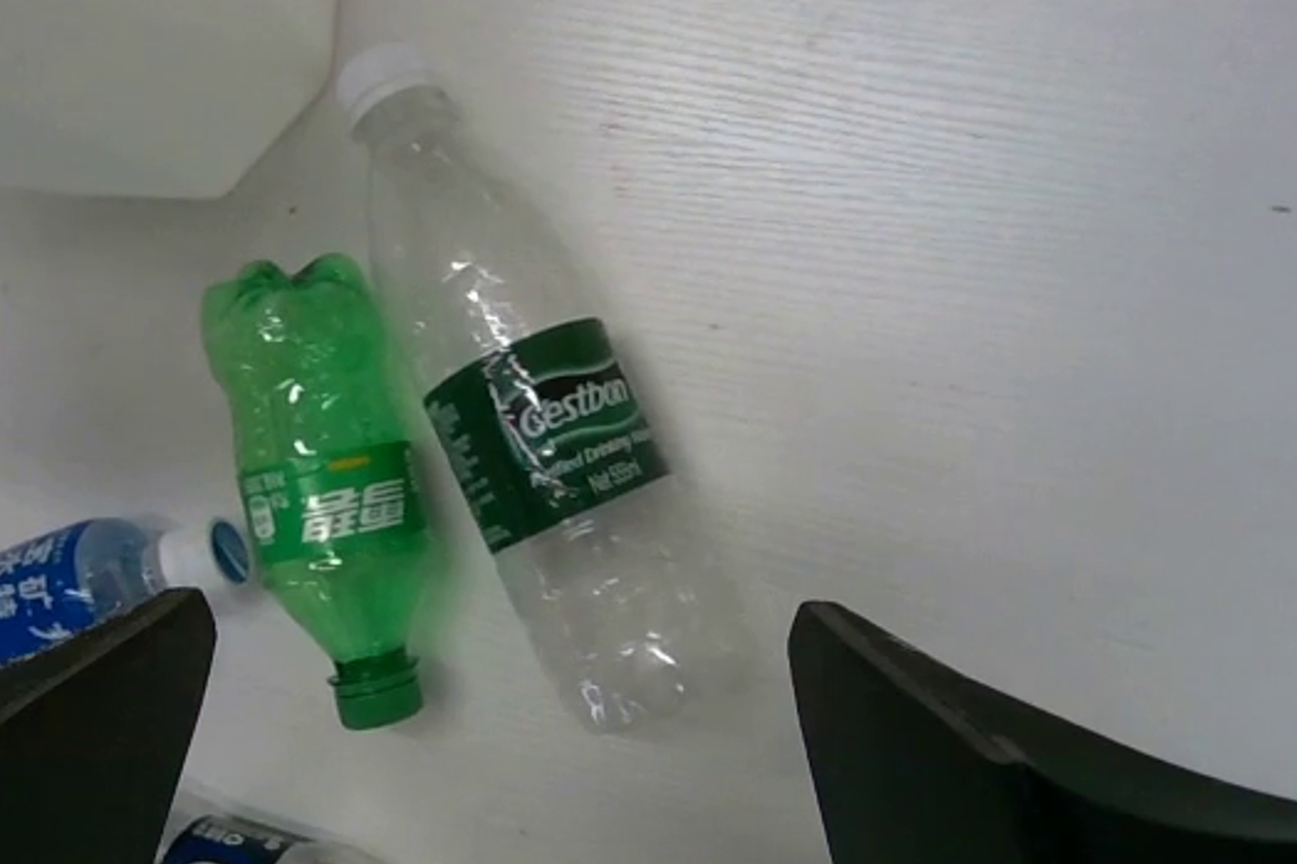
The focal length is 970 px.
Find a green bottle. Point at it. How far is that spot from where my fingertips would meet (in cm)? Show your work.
Where the fingertips would meet: at (499, 620), depth ≈ 14.9 cm
Green bottle: at (295, 342), depth ≈ 31.7 cm
Forward = object depth - fingertip depth = 31.7 - 14.9 = 16.8 cm
Right of the fingertips ≈ -7.4 cm
Down from the fingertips ≈ -7.2 cm
Straight-line distance = sqrt(forward^2 + right^2 + down^2) = sqrt(16.8^2 + (-7.4)^2 + (-7.2)^2) = 19.7 cm
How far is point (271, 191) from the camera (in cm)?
36.9
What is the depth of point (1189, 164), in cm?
28.2
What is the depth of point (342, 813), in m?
0.388
